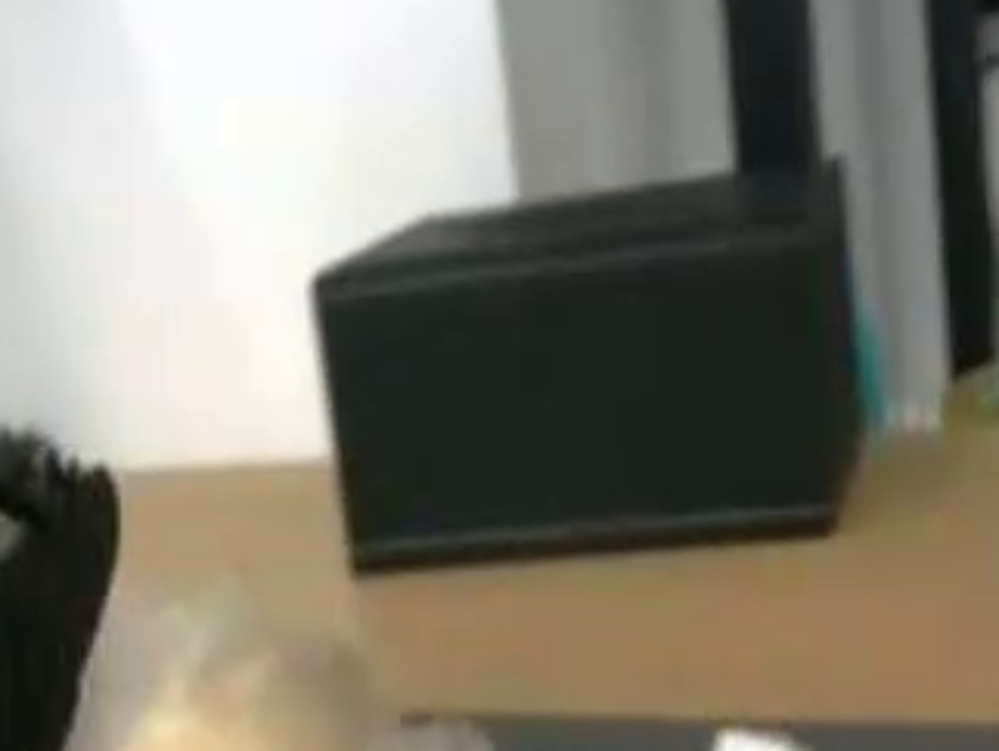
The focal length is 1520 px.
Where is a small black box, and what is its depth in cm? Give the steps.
Position in the image: (587, 370)
Edge pixels: (331, 400), (856, 345)
Size in pixels = √((856 − 331)² + (400 − 345)²) = 528 px
Real size ≈ 20.8 cm
Depth = focal length × real size / size in pixels = 1520 × 20.8 / 528 = 59.9 cm
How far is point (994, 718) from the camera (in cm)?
44.2
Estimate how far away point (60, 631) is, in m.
0.117
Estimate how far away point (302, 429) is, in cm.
81.6
